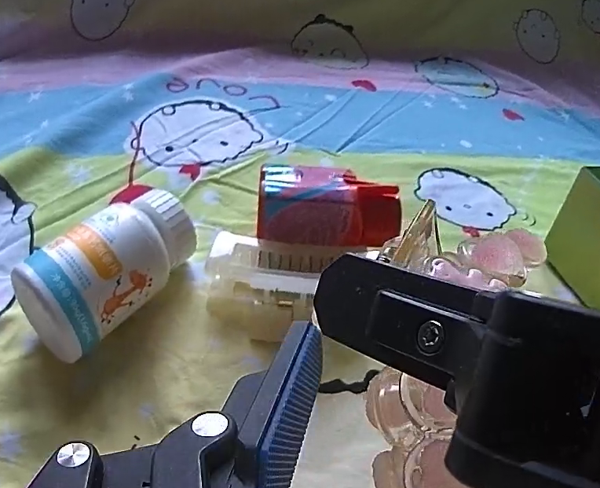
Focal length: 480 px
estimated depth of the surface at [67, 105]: 380mm
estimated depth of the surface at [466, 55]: 572mm
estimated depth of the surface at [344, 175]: 272mm
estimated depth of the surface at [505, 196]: 357mm
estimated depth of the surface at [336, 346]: 244mm
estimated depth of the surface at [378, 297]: 83mm
